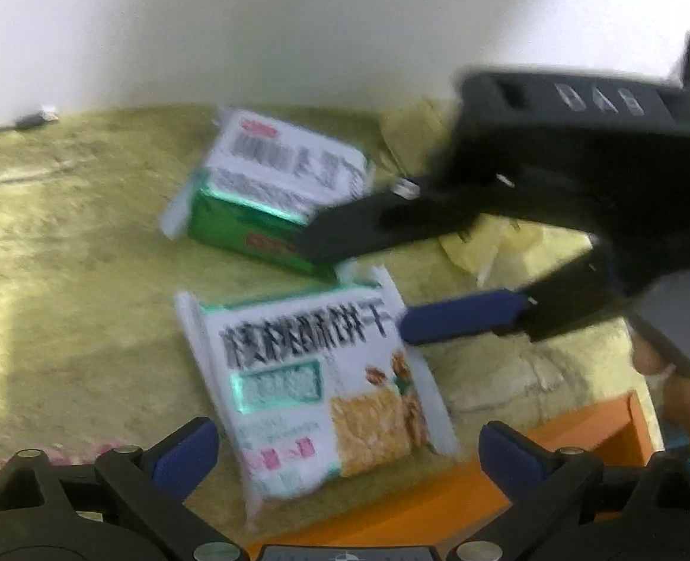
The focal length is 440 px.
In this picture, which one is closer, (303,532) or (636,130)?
(636,130)

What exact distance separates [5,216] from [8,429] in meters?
0.110

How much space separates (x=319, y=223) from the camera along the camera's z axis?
12.3 centimetres

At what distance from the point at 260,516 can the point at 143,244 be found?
0.141 meters

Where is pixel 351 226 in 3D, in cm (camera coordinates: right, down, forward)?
(0.2, -1.4, 11.6)

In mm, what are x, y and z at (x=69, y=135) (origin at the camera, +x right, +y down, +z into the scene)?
(-161, -88, 214)

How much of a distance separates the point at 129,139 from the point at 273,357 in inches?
6.34

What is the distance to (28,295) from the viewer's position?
0.172m

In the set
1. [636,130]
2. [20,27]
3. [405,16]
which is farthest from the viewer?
[405,16]

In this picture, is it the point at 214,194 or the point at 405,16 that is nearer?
the point at 214,194

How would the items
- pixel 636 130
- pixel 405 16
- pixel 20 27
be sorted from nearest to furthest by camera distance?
1. pixel 636 130
2. pixel 20 27
3. pixel 405 16

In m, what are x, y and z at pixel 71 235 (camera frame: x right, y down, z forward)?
(-0.137, -0.025, 0.193)

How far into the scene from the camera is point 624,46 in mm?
278

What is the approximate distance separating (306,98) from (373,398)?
19.7cm

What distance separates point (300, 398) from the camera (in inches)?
6.70

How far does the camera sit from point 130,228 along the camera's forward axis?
20.7cm

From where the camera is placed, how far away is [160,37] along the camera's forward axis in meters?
0.193

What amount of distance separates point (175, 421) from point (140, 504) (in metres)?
0.117

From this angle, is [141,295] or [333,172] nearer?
[141,295]

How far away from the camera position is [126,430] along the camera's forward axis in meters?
0.167

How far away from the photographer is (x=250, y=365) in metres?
0.167

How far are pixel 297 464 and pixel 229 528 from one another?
0.047m

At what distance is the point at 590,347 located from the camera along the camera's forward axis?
311mm
